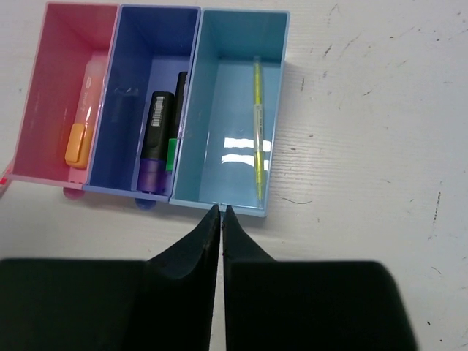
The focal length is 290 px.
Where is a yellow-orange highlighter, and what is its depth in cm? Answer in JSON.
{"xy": [78, 148], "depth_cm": 29.5}
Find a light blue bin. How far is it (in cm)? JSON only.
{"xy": [215, 173], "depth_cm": 29.0}
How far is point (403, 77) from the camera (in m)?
0.280
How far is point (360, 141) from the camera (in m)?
0.278
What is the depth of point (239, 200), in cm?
28.4
